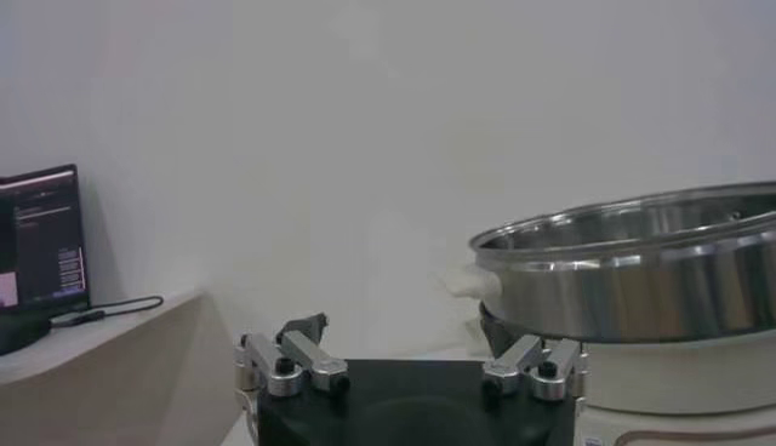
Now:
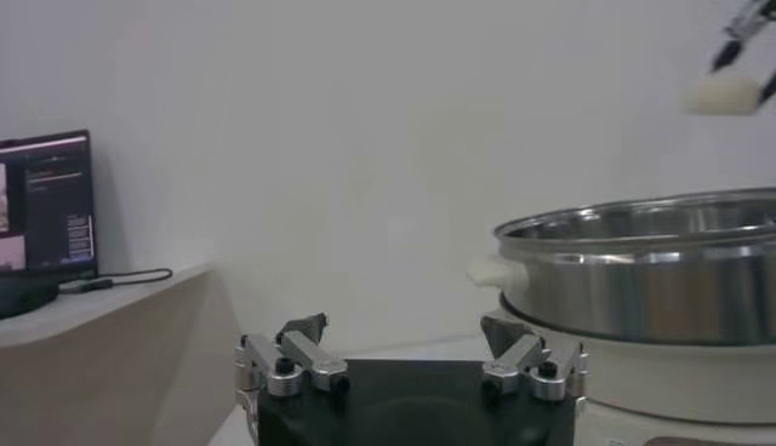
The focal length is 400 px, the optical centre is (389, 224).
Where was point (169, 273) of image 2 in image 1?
[160, 300]
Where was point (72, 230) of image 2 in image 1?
[63, 264]
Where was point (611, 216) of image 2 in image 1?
[583, 220]
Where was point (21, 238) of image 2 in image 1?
[12, 274]
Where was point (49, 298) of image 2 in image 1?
[42, 333]
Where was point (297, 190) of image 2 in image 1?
[284, 211]
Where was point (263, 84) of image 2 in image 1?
[246, 110]
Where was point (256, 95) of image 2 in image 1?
[239, 121]
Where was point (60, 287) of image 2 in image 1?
[52, 322]
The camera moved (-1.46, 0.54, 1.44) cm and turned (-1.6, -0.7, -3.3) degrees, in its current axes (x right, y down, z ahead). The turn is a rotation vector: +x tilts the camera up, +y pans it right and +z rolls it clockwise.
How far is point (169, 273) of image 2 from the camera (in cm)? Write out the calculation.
Match in image 1: (160, 300)
Lens distortion: small
Corrected for the turn = (160, 300) rotated by (1.6, 0.7, 3.3) degrees = (164, 275)
Parallax in x = 164 − 169 = -5 px, too small to triangulate
Depth by eye ≈ 57.1 cm
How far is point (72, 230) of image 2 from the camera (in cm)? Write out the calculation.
Match in image 1: (63, 264)
Lens distortion: small
Corrected for the turn = (63, 264) rotated by (1.6, 0.7, 3.3) degrees = (70, 234)
Parallax in y = 234 − 230 = 4 px, too small to triangulate
Depth by eye ≈ 68.0 cm
